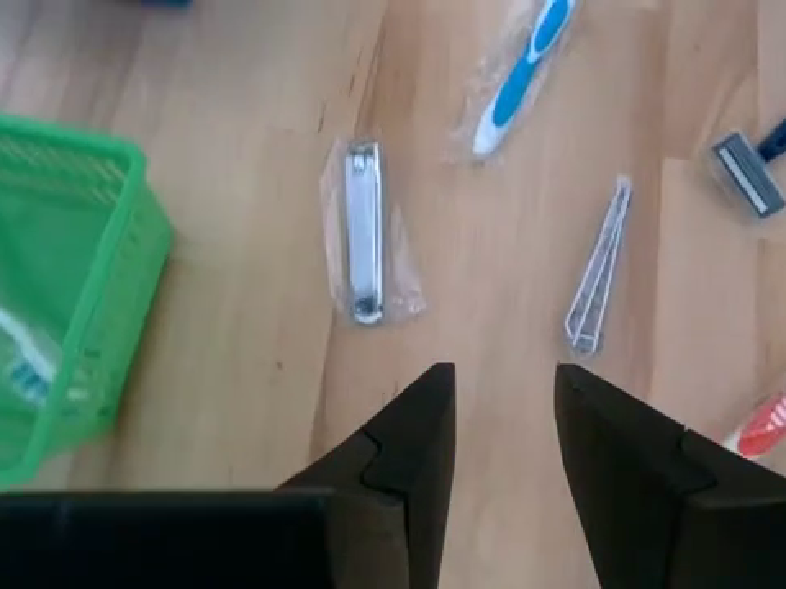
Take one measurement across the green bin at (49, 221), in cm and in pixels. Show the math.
True span: about 10.6 cm
Edges: (51, 125), (51, 454)
Span in pixels = 454 - 125 = 329 px
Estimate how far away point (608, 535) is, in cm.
7.9
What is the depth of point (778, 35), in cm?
26.5
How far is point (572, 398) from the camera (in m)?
0.090
